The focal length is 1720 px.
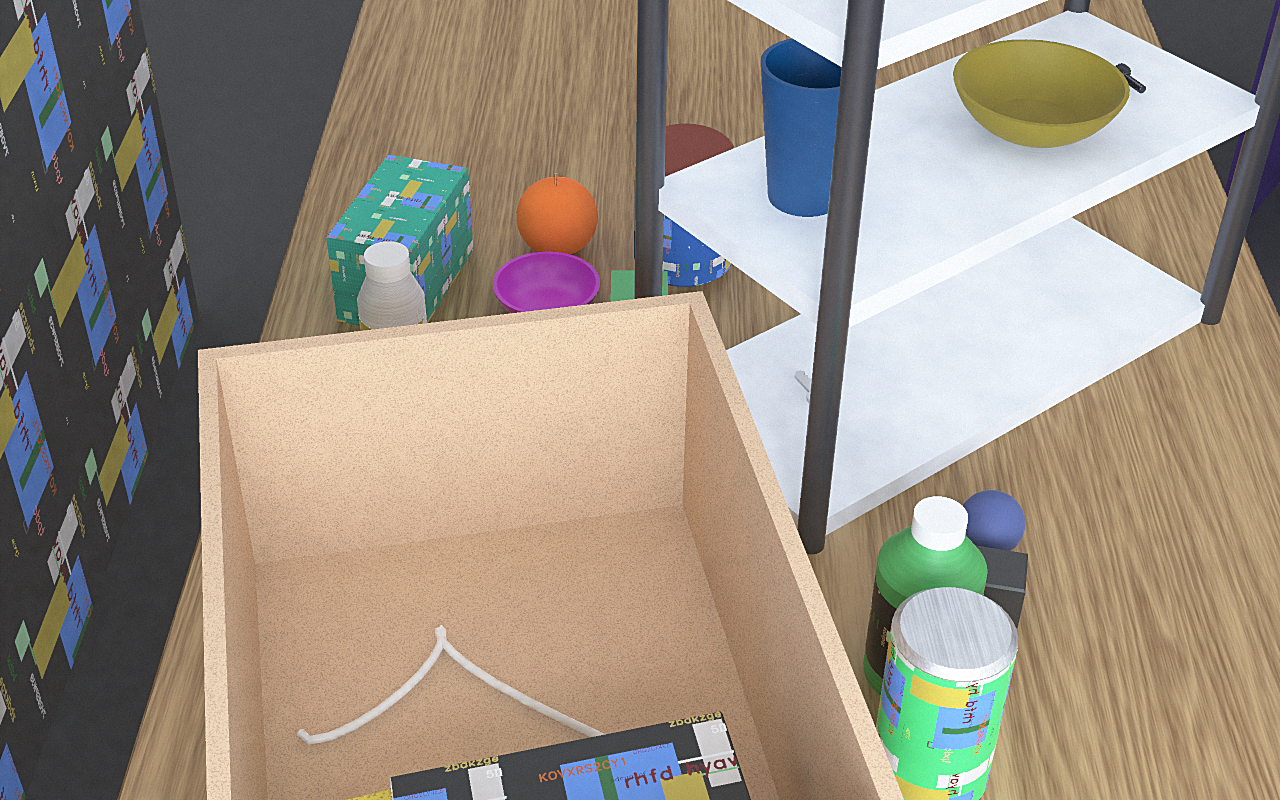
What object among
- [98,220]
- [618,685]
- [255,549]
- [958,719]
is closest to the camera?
[958,719]

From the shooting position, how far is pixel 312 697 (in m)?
1.014

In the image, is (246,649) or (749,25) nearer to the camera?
(246,649)

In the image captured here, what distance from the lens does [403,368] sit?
1.023m

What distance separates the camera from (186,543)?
6.439 feet

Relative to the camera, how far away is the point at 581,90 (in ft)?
5.134

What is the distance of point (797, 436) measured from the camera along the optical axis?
1.178 meters

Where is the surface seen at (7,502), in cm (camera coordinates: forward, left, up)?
(162.8, 59.8, -9.7)

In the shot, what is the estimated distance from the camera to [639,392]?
1.073m

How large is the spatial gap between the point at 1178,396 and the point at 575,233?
0.465 meters

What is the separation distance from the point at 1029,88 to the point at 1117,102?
0.070m

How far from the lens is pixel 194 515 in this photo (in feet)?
6.554

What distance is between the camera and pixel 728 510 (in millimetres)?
1000

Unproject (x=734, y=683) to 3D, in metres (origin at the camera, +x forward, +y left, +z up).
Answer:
(1.026, -0.056, -0.169)

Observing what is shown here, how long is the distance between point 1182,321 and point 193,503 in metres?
1.191

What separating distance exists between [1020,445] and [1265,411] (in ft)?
0.609

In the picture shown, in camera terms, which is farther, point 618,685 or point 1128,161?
point 1128,161

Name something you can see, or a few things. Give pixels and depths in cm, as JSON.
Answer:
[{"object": "ball", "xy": [994, 520], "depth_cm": 108.5}]
